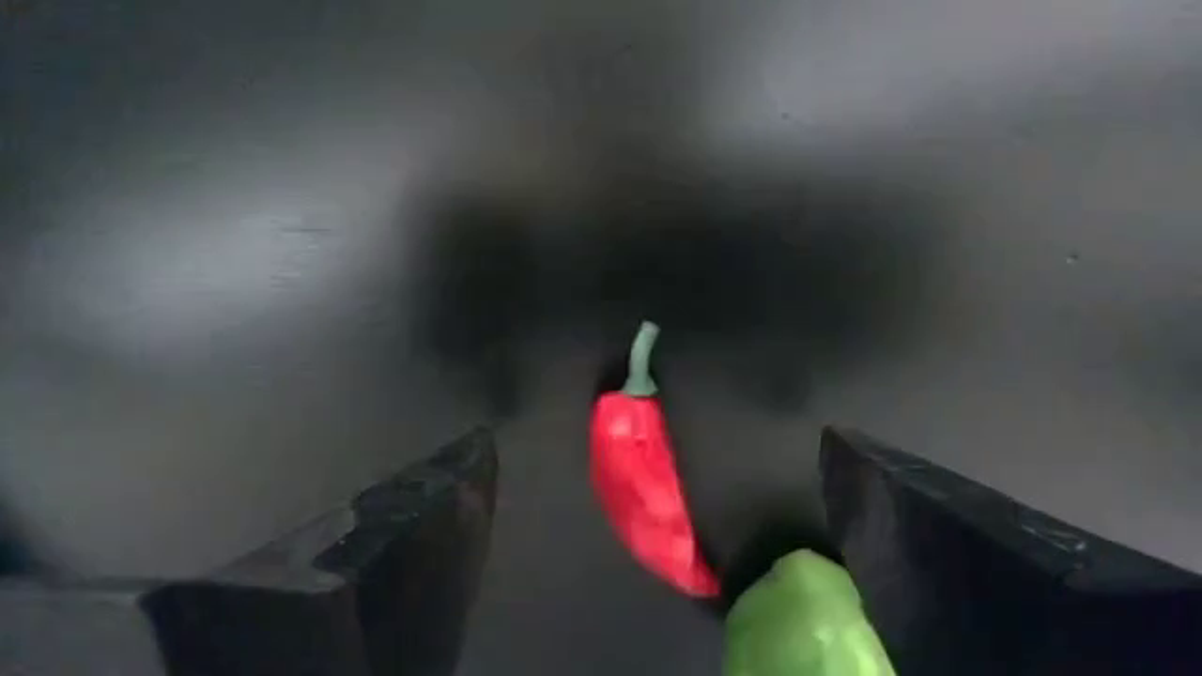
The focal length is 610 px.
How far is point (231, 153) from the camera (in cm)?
10.7
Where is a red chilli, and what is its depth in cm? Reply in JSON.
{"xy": [635, 481], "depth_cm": 11.9}
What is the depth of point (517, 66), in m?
0.100
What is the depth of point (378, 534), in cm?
6.6
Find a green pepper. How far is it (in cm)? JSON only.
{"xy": [799, 629], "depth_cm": 11.4}
